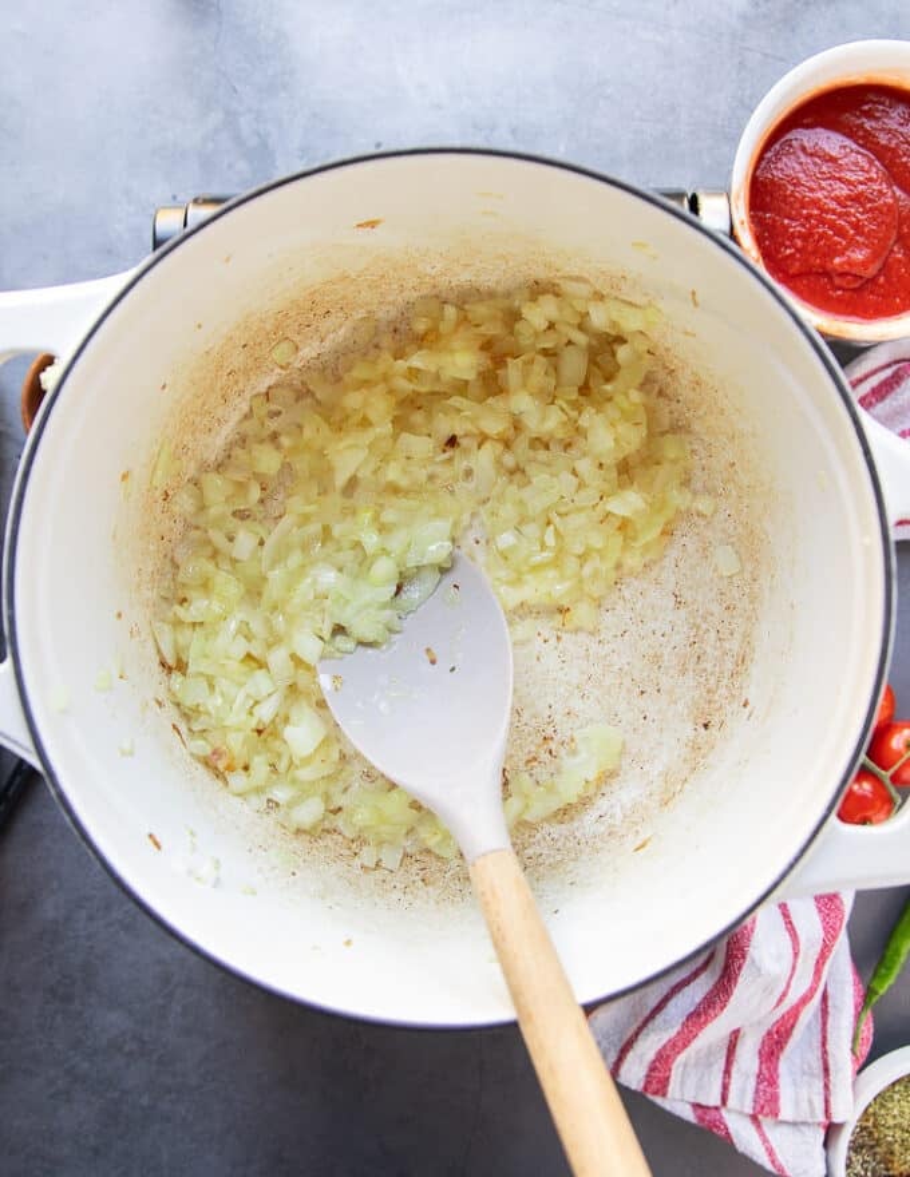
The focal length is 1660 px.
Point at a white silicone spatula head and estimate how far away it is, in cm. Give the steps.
Position in the image: (436, 706)
Opposite edges: (455, 557), (469, 859)
Span in the image = sqrt((469 - 455)^2 + (859 - 557)^2) = 302 px
True span ≈ 9.1 cm
Depth = focal length * true span / span in the image = 1660 * 9.1 / 302 = 50.0 cm
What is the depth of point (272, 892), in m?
0.488
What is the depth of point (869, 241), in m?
0.511
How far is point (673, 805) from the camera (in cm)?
50.9
